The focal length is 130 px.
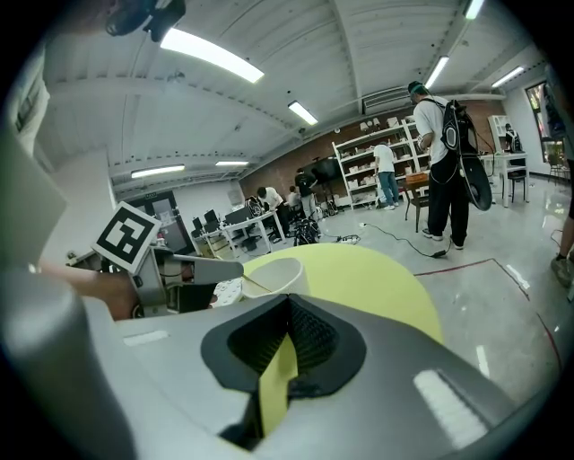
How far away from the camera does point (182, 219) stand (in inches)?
163.54

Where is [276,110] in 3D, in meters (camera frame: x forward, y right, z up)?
(2.477, -0.259, 2.616)

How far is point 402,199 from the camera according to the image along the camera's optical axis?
2802mm

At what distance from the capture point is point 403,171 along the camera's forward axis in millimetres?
2792

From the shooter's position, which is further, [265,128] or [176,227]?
[176,227]

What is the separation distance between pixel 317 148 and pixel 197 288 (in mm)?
4807

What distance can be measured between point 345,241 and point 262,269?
2030 millimetres

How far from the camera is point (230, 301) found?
255 millimetres

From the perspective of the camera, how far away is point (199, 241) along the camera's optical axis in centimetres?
433.1

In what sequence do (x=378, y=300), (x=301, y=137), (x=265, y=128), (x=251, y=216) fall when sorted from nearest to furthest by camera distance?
1. (x=378, y=300)
2. (x=251, y=216)
3. (x=265, y=128)
4. (x=301, y=137)

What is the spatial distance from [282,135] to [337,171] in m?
1.975

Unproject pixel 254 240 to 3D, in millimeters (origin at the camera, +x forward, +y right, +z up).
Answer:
(3306, -847, -314)

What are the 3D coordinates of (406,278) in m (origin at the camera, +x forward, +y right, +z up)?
(0.199, 0.225, -0.095)

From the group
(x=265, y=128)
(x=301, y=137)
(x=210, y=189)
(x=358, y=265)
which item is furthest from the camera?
(x=210, y=189)

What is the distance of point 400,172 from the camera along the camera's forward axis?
9.334 feet

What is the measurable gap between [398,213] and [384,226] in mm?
653

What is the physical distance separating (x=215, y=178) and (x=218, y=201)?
3.109ft

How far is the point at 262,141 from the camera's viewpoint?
3773 mm

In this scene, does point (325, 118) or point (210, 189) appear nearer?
point (325, 118)

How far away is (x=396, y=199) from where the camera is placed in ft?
8.519

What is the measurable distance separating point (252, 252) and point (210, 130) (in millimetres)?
2877

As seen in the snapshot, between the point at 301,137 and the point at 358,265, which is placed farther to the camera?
the point at 301,137

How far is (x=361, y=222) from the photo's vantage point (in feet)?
8.262
